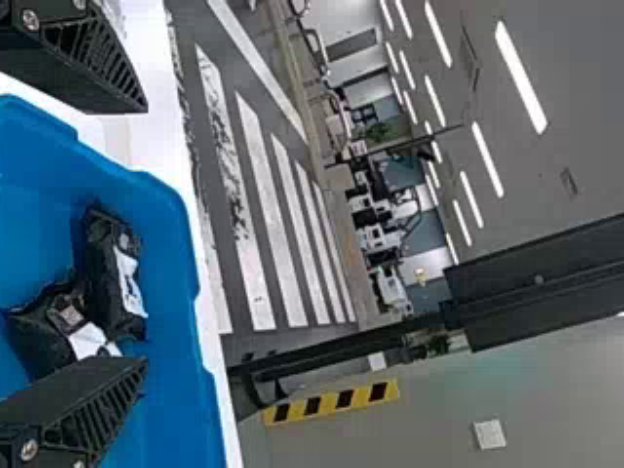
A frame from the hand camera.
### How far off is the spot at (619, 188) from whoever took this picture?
3.33 metres

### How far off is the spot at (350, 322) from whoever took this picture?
6.05 metres

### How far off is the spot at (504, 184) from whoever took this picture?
6.13 metres

